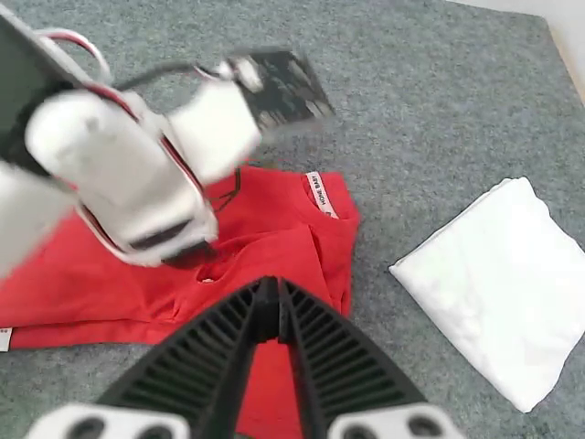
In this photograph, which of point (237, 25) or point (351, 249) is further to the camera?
point (237, 25)

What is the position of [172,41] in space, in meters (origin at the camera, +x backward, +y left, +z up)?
(-0.406, 0.125, 0.175)

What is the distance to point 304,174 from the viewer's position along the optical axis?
0.36 metres

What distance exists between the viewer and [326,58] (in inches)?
17.05

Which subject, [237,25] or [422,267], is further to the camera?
[237,25]

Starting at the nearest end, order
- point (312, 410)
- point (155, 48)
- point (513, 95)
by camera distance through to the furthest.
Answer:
1. point (312, 410)
2. point (155, 48)
3. point (513, 95)

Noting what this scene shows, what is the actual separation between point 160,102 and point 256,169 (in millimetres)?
111

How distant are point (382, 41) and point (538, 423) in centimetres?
39.3

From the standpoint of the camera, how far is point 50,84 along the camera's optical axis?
11.6 centimetres

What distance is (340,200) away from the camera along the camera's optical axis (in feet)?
1.19

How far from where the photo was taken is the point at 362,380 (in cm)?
8.8

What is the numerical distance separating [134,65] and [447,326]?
359 mm

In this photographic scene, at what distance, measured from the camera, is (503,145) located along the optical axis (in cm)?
43.0

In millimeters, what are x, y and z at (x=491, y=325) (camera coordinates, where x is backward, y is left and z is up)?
(-320, -148, -81)

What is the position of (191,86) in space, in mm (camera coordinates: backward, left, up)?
(-388, 102, 125)

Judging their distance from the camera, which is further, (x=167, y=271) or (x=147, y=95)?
(x=147, y=95)

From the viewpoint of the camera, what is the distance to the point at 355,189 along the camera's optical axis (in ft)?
1.23

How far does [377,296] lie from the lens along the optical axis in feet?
1.11

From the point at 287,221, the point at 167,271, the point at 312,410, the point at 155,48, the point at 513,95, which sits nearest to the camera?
the point at 312,410

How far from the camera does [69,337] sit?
282 mm

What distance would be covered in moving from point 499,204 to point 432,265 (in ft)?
0.31

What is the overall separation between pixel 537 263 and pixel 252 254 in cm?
24.2

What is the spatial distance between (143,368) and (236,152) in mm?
118
